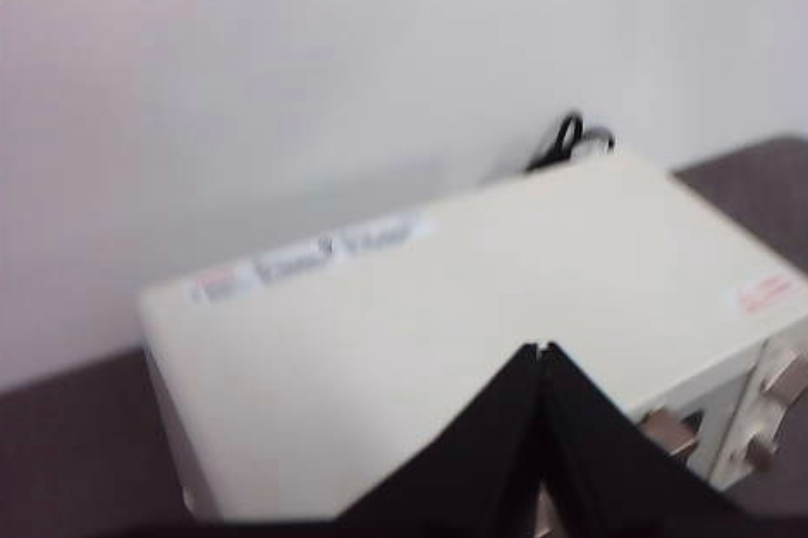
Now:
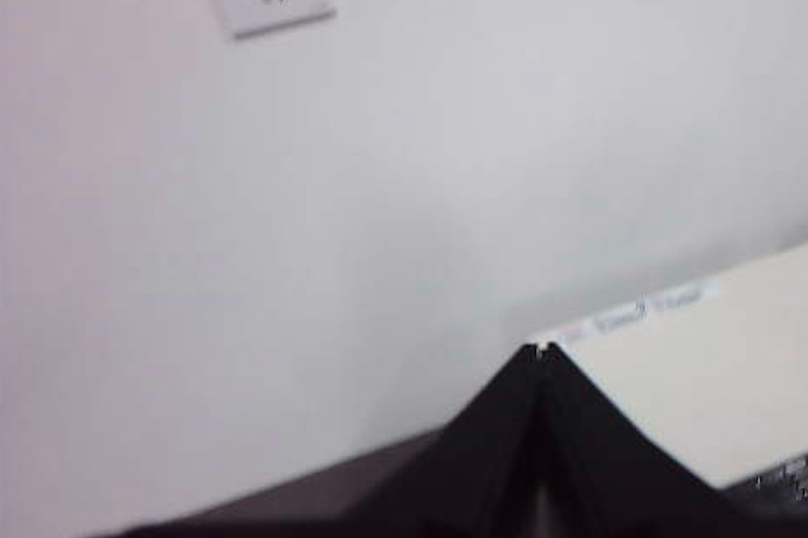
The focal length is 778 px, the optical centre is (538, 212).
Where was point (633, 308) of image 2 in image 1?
[313, 249]
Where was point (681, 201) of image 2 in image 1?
[384, 102]
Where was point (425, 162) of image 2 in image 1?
out of view
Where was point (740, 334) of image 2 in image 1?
[458, 290]
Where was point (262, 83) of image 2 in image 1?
out of view
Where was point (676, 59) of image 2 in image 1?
out of view
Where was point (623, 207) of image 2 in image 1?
[307, 101]
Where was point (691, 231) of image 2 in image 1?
[394, 139]
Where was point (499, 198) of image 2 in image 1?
[116, 72]
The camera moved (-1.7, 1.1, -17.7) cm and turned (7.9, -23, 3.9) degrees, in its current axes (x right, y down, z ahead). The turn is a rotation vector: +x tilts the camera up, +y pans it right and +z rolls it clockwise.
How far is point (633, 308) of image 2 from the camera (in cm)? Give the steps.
Same point in image 1: (313, 249)
Lens distortion: small
With the camera's turn undone = (313, 249) rotated by (-7.9, 23, -3.9) degrees = (638, 361)
Shift in y = 361 - 308 = 53 px
Pixels from centre = 361 - 212 = 149 px
Depth = (focal length · move down - pixels from centre · move ahead) / shift = (778 · 1.1 - 149 · (-17.7)) / 53 = (855.8 - (-2637.3)) / 53 = 3493.1 / 53 = 65.9 cm
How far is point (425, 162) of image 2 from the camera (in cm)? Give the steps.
Same point in image 1: out of view, so can't triangulate
Estimated depth ≈ 74.9 cm
